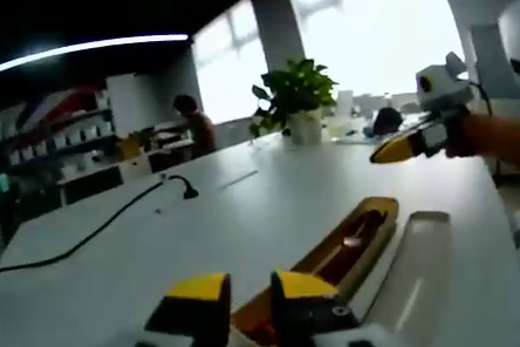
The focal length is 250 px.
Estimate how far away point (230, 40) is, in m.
3.41
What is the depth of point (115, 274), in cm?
26.5
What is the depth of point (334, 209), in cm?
34.3
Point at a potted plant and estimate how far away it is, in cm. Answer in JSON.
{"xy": [299, 88], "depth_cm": 100.5}
